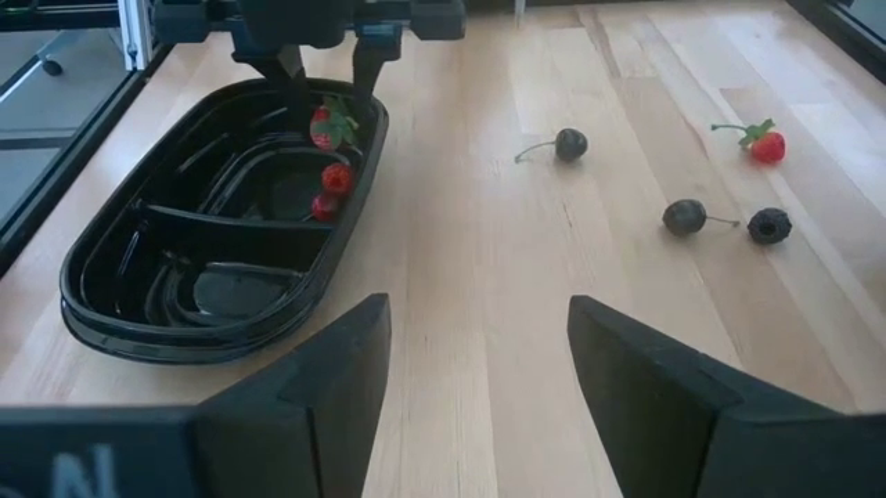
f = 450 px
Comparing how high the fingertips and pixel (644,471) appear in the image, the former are higher.
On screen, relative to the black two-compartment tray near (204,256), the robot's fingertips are lower.
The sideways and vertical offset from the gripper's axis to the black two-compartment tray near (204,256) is 16.8 centimeters left and 5.1 centimeters down.
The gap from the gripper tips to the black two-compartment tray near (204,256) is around 24.9 centimeters.
